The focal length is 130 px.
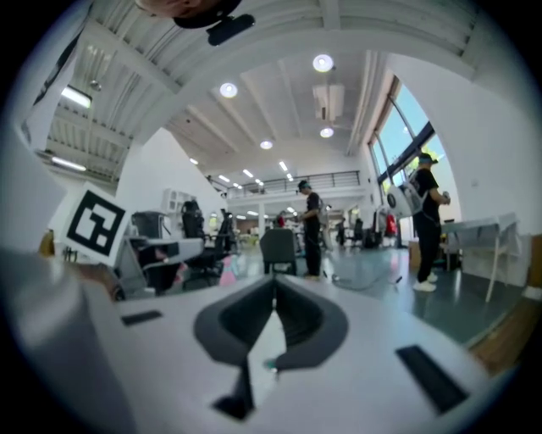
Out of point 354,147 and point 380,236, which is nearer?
point 380,236

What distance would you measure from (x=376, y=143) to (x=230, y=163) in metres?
7.41

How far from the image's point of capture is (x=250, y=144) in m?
6.81

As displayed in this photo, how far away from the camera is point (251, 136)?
5.99m

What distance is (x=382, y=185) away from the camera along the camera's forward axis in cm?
388.2

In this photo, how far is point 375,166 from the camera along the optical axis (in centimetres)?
409.1

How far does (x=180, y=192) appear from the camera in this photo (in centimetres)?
309.9

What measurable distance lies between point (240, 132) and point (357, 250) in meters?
7.48

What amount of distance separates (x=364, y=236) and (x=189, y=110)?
861.7 cm

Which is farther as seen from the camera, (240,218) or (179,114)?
(240,218)

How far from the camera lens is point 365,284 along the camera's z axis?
134.0cm

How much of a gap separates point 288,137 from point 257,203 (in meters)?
3.89

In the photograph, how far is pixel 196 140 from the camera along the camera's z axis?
5.66 meters

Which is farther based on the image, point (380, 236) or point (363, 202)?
point (363, 202)

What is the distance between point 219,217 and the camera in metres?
4.92

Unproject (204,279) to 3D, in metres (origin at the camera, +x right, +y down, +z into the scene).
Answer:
(-1.045, 0.960, 1.605)

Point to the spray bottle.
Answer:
(227, 270)

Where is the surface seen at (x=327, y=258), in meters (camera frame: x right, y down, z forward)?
(1.430, 1.236, 3.304)
